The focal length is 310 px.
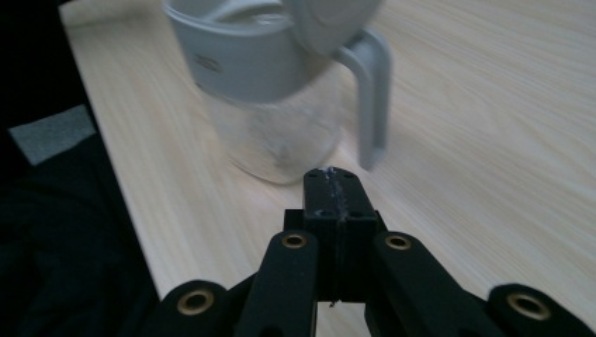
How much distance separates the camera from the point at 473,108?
0.744 feet

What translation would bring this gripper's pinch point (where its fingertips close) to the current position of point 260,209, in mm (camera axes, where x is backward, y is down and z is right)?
(-77, 17, -31)

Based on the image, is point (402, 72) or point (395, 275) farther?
point (402, 72)

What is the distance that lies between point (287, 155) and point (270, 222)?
49mm

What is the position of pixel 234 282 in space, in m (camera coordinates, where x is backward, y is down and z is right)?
(-0.163, 0.061, -0.034)

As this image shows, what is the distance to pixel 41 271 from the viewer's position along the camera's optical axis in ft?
0.799

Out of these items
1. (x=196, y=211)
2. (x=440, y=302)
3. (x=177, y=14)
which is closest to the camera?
(x=440, y=302)

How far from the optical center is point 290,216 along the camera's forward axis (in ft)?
0.307

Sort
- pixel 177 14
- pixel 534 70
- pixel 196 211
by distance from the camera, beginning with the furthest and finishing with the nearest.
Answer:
pixel 534 70 > pixel 196 211 > pixel 177 14

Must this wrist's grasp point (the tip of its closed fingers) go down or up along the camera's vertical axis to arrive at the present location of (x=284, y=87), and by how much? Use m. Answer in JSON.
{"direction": "up", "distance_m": 0.046}

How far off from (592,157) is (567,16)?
0.635ft

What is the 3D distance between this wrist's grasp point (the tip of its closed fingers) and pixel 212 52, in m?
0.077

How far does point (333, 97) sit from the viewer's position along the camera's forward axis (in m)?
0.249

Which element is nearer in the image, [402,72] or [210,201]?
[210,201]

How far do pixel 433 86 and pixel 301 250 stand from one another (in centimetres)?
22.7

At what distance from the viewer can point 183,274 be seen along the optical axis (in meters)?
0.169

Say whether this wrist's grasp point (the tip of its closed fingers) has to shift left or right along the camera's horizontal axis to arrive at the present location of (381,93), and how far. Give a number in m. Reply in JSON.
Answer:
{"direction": "right", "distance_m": 0.032}

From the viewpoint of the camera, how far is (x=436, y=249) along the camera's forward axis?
0.536 ft

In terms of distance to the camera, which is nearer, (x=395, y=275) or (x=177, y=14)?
(x=395, y=275)

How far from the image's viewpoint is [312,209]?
0.084 meters

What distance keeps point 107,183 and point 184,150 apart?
0.153m

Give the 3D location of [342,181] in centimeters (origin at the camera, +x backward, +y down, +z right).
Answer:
(-10.5, 0.4, 1.6)

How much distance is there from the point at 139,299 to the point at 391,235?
0.252m

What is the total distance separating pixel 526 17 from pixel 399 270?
0.360m

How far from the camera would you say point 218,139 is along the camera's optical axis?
9.08 inches

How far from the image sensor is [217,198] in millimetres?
198

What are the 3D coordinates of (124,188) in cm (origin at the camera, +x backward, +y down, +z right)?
(-21.0, 1.3, -11.9)
